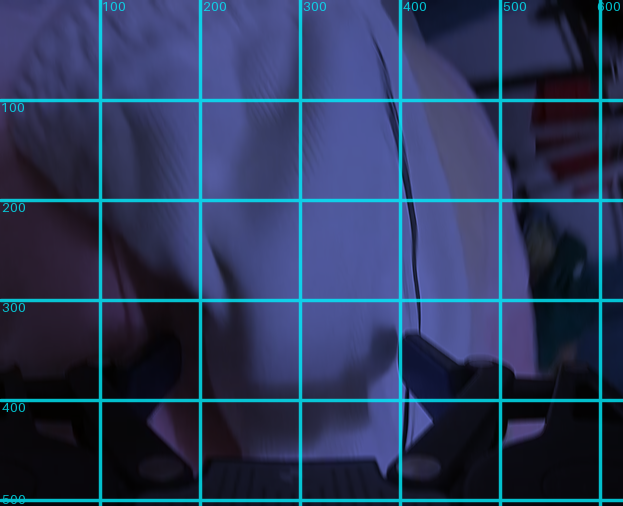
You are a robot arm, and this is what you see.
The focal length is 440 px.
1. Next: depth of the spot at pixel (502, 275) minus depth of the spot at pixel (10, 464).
42.9 centimeters
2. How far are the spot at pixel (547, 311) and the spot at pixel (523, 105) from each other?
76.5 centimeters
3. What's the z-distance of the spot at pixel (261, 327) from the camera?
12.1 centimeters
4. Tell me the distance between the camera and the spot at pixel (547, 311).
129.3 centimeters
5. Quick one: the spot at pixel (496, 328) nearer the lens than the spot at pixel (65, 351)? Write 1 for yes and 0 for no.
0
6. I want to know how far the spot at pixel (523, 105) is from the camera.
146.0 centimeters
